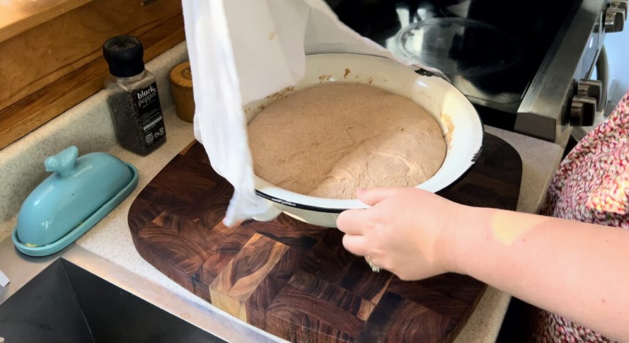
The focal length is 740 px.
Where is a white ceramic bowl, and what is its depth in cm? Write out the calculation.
Location: (397, 83)
Edge pixels: (256, 176), (465, 99)
Span in the image = sqrt((465 - 256)**2 + (176 - 99)**2) = 223 px
True span ~ 30.6 cm
Depth = focal length * true span / span in the image = 740 * 30.6 / 223 = 101.5 cm
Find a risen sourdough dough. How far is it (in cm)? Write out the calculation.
Location: (344, 141)
Edge pixels: (250, 141), (444, 141)
Span in the image = 444 - 250 = 194 px
True span ~ 26.2 cm
Depth = focal length * true span / span in the image = 740 * 26.2 / 194 = 99.9 cm
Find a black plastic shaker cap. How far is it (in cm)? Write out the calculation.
Location: (124, 56)
Edge pixels: (110, 37), (137, 74)
Span in the image = sqrt((137 - 110)**2 + (74 - 37)**2) = 46 px
True span ~ 6.1 cm
Depth = focal length * true span / span in the image = 740 * 6.1 / 46 = 98.1 cm
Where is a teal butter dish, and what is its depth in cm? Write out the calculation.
Location: (72, 200)
Edge pixels: (15, 246), (121, 160)
Span in the image = sqrt((121 - 15)**2 + (246 - 160)**2) = 136 px
True span ~ 17.8 cm
Depth = focal length * true span / span in the image = 740 * 17.8 / 136 = 96.9 cm
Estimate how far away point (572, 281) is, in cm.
72.1
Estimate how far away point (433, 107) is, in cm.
104.9
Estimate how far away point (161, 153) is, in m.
1.13
